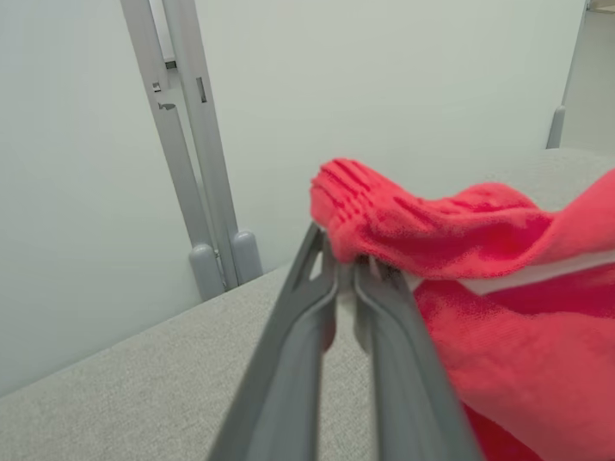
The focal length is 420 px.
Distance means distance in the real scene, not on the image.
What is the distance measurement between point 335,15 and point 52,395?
1.935ft

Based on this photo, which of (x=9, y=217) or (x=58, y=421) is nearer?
(x=58, y=421)

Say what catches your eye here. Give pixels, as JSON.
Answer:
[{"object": "garment", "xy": [599, 321]}]

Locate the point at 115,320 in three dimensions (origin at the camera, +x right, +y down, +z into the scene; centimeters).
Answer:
(-30.3, 14.1, 68.9)

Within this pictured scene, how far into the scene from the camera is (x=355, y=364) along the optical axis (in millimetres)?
322

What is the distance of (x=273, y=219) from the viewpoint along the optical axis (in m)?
0.747

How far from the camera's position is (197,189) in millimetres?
655

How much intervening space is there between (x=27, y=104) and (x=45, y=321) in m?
0.313

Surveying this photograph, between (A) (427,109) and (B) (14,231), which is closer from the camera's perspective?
(B) (14,231)

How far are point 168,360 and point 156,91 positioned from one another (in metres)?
0.361

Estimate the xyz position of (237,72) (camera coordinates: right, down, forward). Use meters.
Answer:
(-0.098, -0.225, 0.589)

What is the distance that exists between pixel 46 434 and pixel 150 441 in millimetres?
82

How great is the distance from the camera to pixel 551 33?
90.8cm

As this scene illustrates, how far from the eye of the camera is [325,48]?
0.640 meters

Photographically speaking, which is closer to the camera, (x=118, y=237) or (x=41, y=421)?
(x=41, y=421)

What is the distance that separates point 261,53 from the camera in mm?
592

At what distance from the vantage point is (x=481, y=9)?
2.514 ft

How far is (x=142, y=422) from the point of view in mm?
310
